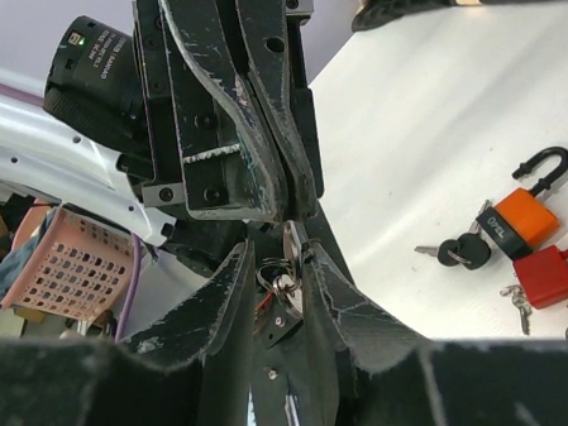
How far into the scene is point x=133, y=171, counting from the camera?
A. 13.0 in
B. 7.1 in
A
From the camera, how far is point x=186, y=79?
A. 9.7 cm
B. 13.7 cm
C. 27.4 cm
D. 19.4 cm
D
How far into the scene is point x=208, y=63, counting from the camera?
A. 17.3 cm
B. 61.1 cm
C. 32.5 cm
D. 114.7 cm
A
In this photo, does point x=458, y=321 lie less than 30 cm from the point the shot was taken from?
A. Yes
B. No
B
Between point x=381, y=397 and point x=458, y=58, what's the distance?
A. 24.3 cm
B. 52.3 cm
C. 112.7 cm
B
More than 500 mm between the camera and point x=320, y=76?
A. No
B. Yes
B
